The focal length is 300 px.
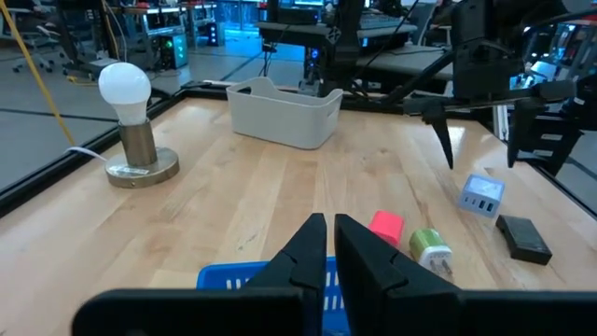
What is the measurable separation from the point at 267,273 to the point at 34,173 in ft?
1.565

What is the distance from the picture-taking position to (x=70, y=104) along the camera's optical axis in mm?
3126

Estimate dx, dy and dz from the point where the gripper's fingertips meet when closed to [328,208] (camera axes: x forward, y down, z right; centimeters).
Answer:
(28.4, 3.0, 2.6)

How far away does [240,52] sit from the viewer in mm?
5251

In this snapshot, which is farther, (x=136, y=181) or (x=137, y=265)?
(x=136, y=181)

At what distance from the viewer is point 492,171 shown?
50.7 centimetres

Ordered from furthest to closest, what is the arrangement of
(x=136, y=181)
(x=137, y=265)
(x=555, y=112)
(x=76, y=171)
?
1. (x=555, y=112)
2. (x=76, y=171)
3. (x=136, y=181)
4. (x=137, y=265)

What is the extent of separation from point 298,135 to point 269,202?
0.168m

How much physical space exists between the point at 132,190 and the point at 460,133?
2.080 ft

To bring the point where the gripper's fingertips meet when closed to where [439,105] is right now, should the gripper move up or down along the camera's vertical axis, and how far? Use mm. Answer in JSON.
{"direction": "up", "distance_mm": 105}

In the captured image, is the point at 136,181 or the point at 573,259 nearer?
the point at 573,259

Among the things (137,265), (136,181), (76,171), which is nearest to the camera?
(137,265)

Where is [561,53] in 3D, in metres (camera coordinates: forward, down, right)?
(4.309, -1.692, 3.749)

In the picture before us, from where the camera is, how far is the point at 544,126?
2.380ft

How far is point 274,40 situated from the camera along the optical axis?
46.41 inches

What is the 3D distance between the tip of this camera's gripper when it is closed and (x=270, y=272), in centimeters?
4.8

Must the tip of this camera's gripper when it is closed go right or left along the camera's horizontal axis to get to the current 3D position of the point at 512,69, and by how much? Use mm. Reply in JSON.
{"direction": "right", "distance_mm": 215}

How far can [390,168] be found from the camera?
1.635 feet

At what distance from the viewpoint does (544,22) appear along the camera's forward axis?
31.0cm

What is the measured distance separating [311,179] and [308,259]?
0.385 metres

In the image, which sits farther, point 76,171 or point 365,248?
point 76,171

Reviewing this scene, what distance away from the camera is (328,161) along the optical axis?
1.664ft

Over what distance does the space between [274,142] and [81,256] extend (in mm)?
342

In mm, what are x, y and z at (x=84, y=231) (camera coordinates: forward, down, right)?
(333, 67, -241)

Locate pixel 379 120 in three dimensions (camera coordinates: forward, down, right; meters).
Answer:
(0.700, -0.116, 0.181)

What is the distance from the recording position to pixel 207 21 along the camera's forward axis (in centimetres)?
494.2

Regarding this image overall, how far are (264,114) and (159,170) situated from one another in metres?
0.201
